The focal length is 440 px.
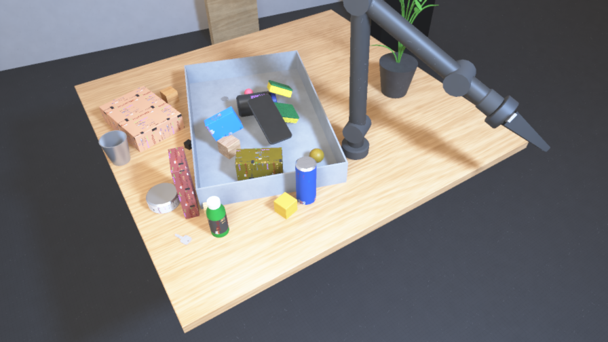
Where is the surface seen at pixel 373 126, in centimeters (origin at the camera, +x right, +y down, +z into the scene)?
(22.0, -14.1, 139.6)

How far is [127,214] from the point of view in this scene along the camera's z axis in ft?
7.25

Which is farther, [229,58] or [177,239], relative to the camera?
[229,58]

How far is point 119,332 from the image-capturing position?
1776mm

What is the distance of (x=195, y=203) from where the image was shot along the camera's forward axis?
3.638 ft

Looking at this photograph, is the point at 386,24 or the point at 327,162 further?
the point at 327,162

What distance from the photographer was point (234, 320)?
1808 mm

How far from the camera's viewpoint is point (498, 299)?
1.86 m

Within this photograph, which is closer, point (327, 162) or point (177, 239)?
point (177, 239)

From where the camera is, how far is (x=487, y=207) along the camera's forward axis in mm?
2217

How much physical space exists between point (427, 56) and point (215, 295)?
0.72 m

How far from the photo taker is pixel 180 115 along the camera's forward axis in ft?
4.46

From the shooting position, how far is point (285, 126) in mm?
1320

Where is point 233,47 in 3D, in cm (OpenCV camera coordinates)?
(-27.9, -49.2, 175.3)

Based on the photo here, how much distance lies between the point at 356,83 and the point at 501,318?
1263 millimetres

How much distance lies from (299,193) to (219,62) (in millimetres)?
657

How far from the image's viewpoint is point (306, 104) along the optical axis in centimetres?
147.7

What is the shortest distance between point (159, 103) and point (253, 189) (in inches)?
18.88

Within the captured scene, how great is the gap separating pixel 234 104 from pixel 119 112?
35.8 cm

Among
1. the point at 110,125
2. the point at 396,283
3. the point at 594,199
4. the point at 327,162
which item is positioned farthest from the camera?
the point at 594,199

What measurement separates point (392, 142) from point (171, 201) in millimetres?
666

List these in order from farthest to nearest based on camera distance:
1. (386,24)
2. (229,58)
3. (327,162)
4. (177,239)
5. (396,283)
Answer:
1. (396,283)
2. (229,58)
3. (327,162)
4. (177,239)
5. (386,24)

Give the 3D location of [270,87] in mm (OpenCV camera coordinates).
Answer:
(-103, -256, 1360)
